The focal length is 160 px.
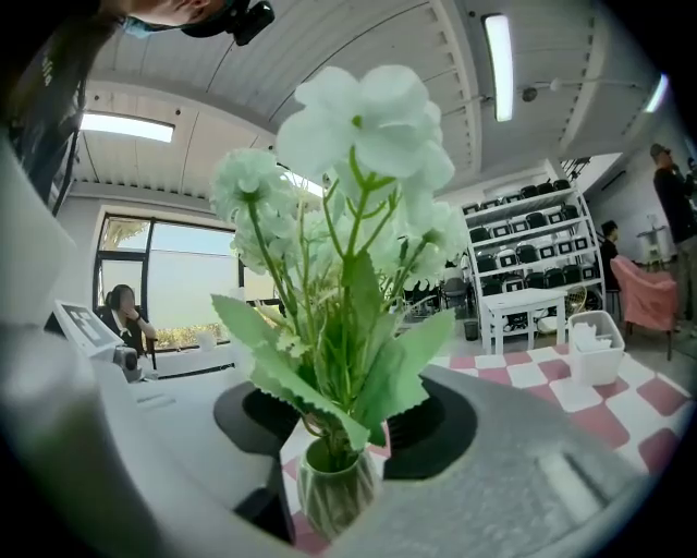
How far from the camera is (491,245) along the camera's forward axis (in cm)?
190.3

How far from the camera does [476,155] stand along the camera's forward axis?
5.693ft

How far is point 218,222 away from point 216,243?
0.424 m

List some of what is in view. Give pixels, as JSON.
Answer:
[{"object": "vase", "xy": [332, 492]}]

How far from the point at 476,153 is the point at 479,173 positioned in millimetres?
598

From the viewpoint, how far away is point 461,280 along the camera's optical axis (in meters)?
2.802

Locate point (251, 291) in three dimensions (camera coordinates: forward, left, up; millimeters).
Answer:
(3183, 1958, -337)

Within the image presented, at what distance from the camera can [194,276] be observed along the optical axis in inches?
94.78

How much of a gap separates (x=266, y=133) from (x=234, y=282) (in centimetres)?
265.9

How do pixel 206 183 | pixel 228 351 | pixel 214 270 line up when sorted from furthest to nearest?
pixel 214 270 > pixel 228 351 > pixel 206 183

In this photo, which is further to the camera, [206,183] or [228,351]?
[228,351]

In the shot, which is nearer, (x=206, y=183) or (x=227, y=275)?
(x=206, y=183)

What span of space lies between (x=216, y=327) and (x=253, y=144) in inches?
121.21

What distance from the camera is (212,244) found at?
8.729 feet

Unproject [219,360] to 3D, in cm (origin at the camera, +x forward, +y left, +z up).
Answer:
(215.3, 205.8, -139.8)

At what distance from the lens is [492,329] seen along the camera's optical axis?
1669 millimetres

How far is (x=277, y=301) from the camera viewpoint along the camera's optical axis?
11.836 feet

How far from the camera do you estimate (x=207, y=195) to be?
215.0cm
